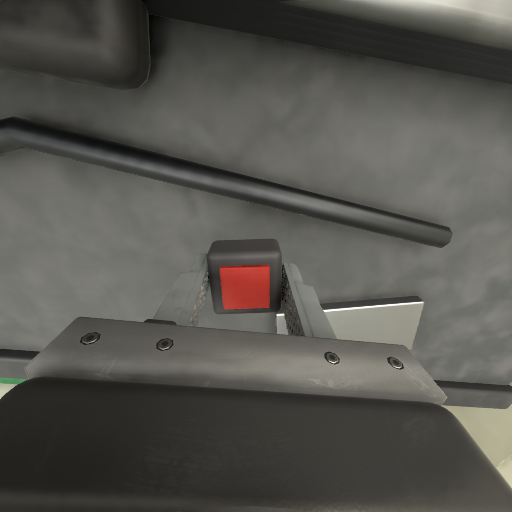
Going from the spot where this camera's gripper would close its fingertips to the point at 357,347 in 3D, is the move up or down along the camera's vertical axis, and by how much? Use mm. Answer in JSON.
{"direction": "down", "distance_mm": 20}

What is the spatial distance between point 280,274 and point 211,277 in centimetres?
4.2

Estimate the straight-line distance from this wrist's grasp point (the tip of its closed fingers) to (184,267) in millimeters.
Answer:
121

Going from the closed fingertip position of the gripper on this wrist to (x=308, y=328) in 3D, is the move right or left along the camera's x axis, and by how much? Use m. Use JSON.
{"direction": "right", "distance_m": 0.030}

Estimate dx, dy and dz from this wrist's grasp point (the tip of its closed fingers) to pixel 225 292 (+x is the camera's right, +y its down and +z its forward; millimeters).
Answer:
(-12, 12, -27)

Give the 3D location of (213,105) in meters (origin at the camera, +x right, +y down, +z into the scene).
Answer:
(-0.036, -0.129, 0.194)

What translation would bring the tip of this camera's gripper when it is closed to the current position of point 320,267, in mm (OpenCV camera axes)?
(82, 3, 100)

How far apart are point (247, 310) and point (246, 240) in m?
0.045

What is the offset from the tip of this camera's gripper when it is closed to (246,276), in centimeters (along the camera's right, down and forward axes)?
(0.1, 0.2, -3.1)

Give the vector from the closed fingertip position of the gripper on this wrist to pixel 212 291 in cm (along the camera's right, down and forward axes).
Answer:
(-2.0, 1.2, -2.3)

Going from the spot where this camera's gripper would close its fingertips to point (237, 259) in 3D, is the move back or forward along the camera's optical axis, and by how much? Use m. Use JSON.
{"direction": "back", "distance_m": 0.032}

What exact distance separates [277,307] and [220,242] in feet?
0.183

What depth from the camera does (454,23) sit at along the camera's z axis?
5.19 inches

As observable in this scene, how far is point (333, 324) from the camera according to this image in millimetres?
280

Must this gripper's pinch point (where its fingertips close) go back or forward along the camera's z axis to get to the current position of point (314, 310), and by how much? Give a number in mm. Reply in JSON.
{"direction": "back", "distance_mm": 51}

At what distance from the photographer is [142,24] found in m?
0.150

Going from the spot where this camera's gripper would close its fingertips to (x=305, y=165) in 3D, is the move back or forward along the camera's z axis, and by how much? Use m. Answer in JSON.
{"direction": "forward", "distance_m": 0.053}

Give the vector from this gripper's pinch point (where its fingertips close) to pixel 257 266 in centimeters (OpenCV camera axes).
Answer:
(0.8, -0.4, -3.3)

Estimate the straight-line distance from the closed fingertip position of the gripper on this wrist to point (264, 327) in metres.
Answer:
0.160

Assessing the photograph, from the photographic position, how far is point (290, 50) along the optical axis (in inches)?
7.09
